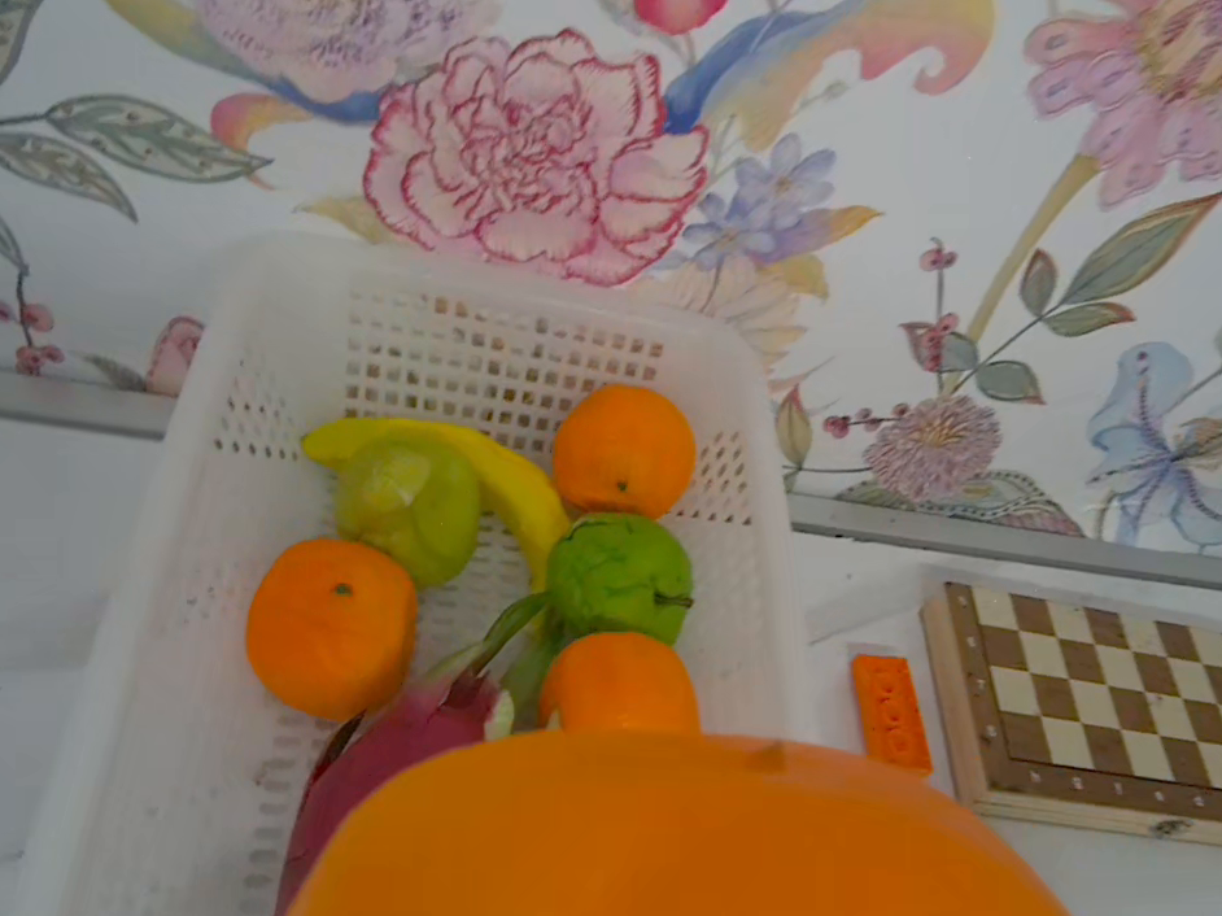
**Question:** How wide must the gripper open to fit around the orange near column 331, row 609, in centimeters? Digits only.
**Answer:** 7.1

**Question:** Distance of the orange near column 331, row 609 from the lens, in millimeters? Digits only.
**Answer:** 380

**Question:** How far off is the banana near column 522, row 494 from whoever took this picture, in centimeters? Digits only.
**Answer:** 45.6

